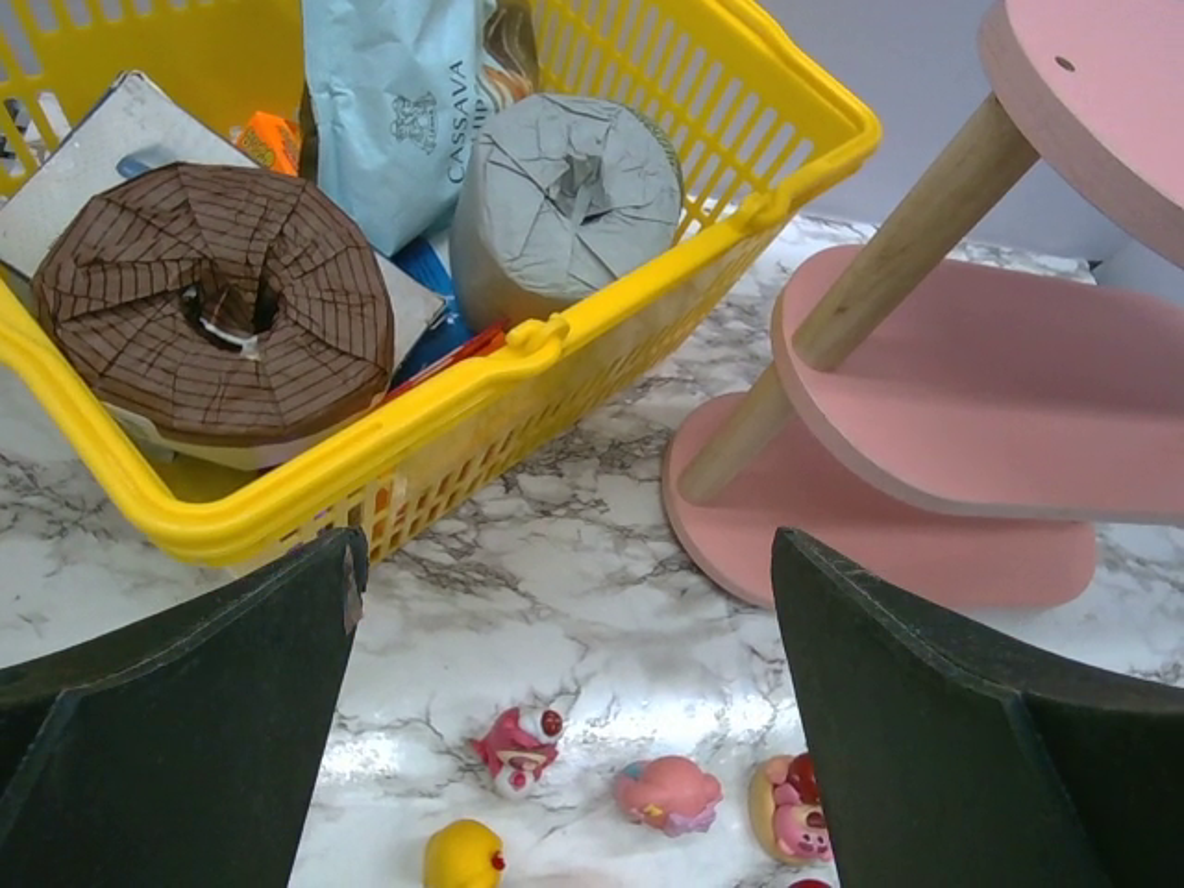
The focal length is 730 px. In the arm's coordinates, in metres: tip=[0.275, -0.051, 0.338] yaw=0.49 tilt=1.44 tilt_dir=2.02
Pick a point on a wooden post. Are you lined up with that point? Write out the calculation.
Wooden post: pixel (988, 156)
Spot straight below the gripper: (427, 774)
Error right in the image: about 0.158 m
Error up in the image: about 0.174 m
Image right, in the arm's axes = (cos(yaw), sin(yaw)) = (cos(0.49), sin(0.49)) = (0.882, 0.471)
Image up, in the arm's axes = (-sin(yaw), cos(yaw)) = (-0.471, 0.882)
Move = error right * image right + error up * image up = 0.158 * (0.882, 0.471) + 0.174 * (-0.471, 0.882) = (0.057, 0.228) m
Goal = tip + move = (0.275, -0.051) + (0.057, 0.228) = (0.332, 0.177) m
Distance to move = sqrt(0.057^2 + 0.228^2) = 0.235 m
Lined up (within 0.02 m)? 0.235 >= 0.02, so no
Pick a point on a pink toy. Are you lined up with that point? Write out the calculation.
Pink toy: pixel (663, 794)
Spot straight below the gripper: (427, 774)
Error right in the image: about 0.122 m
Error up in the image: about -0.013 m
Image right, in the arm's axes = (cos(yaw), sin(yaw)) = (cos(0.49), sin(0.49)) = (0.882, 0.471)
Image up, in the arm's axes = (-sin(yaw), cos(yaw)) = (-0.471, 0.882)
Move = error right * image right + error up * image up = 0.122 * (0.882, 0.471) + (-0.013) * (-0.471, 0.882) = (0.114, 0.046) m
Goal = tip + move = (0.275, -0.051) + (0.114, 0.046) = (0.389, -0.005) m
Distance to move = sqrt(0.114^2 + 0.046^2) = 0.123 m
Lined up (within 0.02 m)? 0.123 >= 0.02, so no
